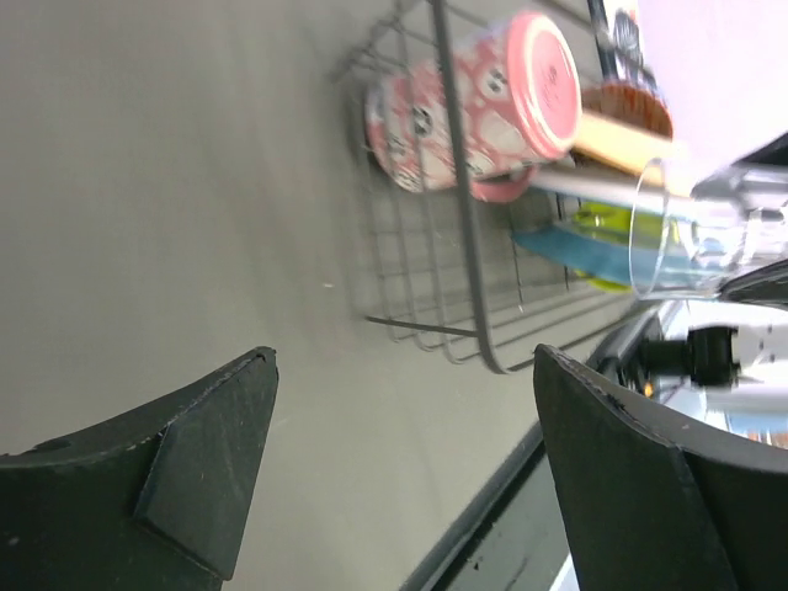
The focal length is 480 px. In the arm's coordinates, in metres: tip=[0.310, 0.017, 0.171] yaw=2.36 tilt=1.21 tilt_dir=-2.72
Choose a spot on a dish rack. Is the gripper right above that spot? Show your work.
Dish rack: at (450, 233)
Going straight down, the gripper lands at: (204, 371)
Error right in the picture ~ 0.211 m
Error up in the picture ~ 0.129 m
Picture right, in the arm's axes = (cos(yaw), sin(yaw)) = (cos(2.36), sin(2.36)) = (-0.710, 0.704)
Picture up, in the arm's axes = (-sin(yaw), cos(yaw)) = (-0.704, -0.710)
Move = error right * picture right + error up * picture up = 0.211 * (-0.710, 0.704) + 0.129 * (-0.704, -0.710) = (-0.241, 0.057) m
Target = tip + move = (0.310, 0.017) + (-0.241, 0.057) = (0.069, 0.074) m
Length of the move = sqrt((-0.241)**2 + 0.057**2) = 0.248 m
Lined up (within 0.02 m)? 0.248 >= 0.02, so no
